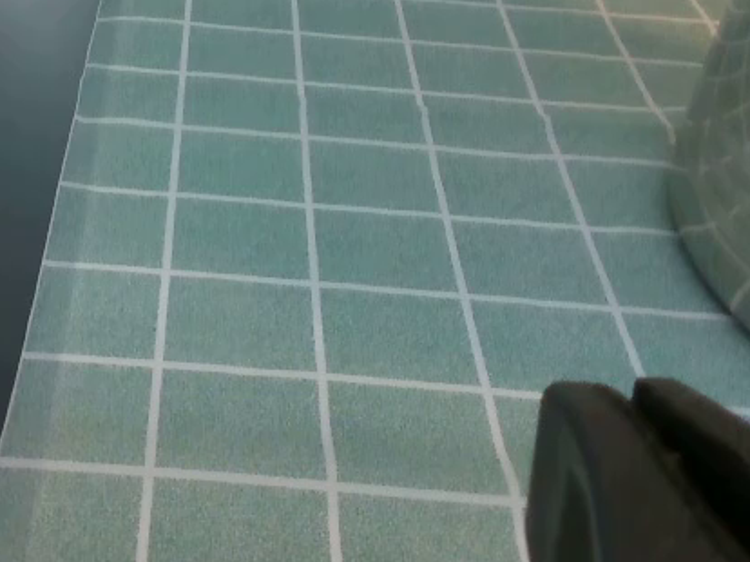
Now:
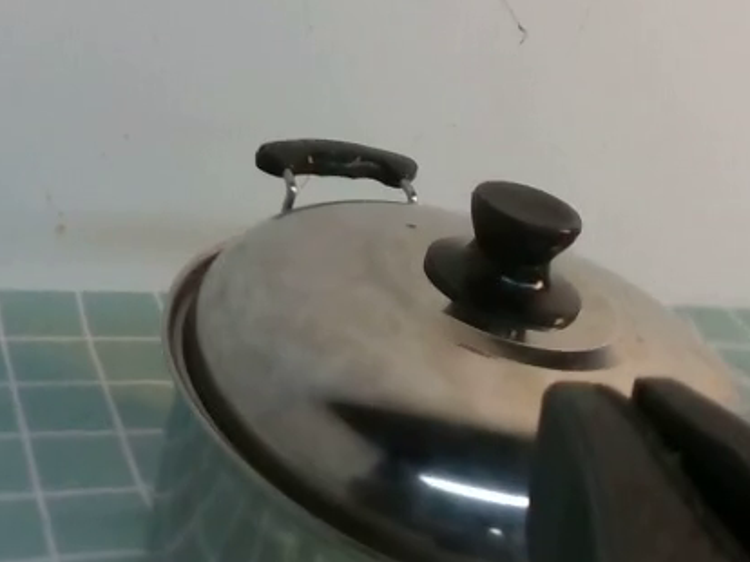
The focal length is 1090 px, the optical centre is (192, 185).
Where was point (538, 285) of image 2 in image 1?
out of view
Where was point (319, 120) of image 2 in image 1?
out of view
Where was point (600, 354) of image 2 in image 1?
out of view
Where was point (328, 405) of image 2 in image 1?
out of view
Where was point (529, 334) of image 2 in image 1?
out of view
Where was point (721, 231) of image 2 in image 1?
out of view
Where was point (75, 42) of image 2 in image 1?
out of view
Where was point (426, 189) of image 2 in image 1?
out of view
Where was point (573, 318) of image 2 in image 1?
out of view
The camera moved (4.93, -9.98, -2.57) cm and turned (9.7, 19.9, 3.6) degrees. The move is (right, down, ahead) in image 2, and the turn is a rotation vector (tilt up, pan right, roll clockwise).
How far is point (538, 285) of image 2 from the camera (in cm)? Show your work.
Match in image 1: out of view, so can't triangulate
Estimated depth ≈ 37.3 cm
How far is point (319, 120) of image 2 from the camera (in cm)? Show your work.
Match in image 1: out of view, so can't triangulate
Estimated depth ≈ 65.5 cm
